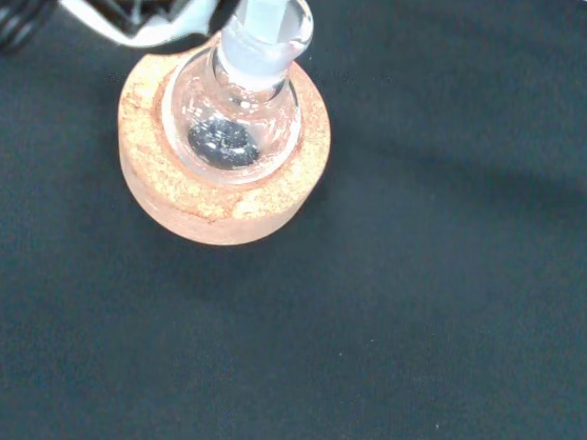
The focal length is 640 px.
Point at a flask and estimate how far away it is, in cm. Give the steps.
Location: (233, 126)
Edges: (171, 79), (296, 95)
Size in the image = √((296 - 171)² + (95 - 79)²) = 126 px
Physical size ≈ 4.5 cm
Depth = focal length · physical size / size in the image = 640 · 4.5 / 126 = 22.9 cm
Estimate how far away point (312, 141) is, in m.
0.25
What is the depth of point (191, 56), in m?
0.24
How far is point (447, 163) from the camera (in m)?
0.29
